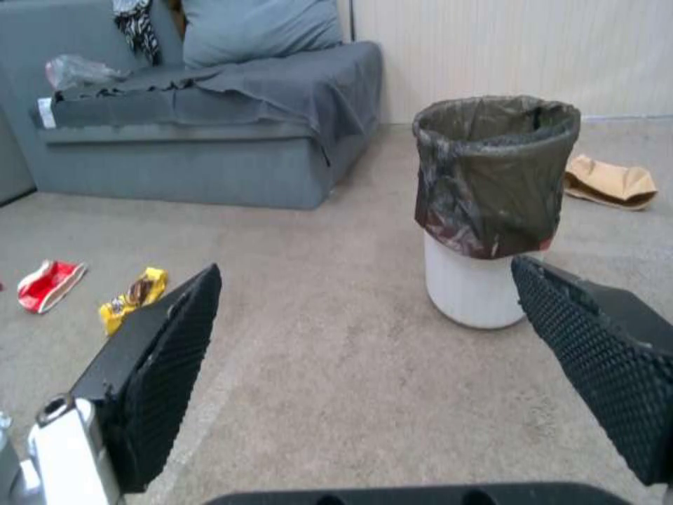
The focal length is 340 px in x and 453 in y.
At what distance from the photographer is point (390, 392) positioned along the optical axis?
485 mm

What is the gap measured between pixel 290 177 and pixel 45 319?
63.9 cm

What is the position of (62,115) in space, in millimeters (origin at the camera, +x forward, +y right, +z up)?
(1235, -1000, 382)

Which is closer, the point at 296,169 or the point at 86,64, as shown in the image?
the point at 296,169

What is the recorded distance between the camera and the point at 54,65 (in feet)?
4.204

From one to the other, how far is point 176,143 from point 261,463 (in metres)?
0.942

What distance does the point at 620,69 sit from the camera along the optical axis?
128.0 cm

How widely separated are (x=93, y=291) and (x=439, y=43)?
55.65 inches

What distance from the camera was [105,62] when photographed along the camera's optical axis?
5.185 feet

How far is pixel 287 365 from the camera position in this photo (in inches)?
21.64

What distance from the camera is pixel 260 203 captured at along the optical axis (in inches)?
42.92

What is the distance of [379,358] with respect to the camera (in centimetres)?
53.8

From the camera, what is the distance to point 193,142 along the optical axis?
42.87 inches

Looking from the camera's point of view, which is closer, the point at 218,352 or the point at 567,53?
the point at 218,352

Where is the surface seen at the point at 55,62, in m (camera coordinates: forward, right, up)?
(1.286, -1.068, 0.550)

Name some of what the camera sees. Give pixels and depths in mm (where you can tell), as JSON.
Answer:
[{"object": "trash bin", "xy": [491, 211], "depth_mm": 454}, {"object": "yellow wrapper", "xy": [133, 298]}]

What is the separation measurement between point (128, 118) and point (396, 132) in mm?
1030

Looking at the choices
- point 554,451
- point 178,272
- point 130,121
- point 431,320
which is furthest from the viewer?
point 130,121
